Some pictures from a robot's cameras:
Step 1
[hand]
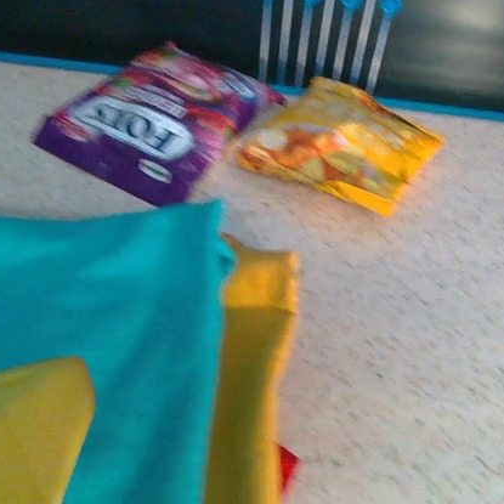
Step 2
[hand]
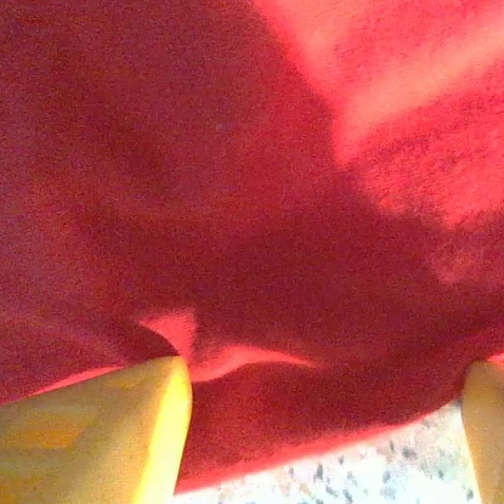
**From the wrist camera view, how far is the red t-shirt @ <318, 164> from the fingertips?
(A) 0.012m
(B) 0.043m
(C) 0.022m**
(B)

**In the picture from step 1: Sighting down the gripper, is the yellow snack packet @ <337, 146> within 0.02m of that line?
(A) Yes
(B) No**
(B)

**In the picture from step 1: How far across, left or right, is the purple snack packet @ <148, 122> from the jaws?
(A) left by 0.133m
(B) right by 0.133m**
(A)

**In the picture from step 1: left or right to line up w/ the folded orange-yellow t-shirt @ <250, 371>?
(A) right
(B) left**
(B)

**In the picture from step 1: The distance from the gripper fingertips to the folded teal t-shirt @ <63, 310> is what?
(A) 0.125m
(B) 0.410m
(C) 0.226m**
(A)

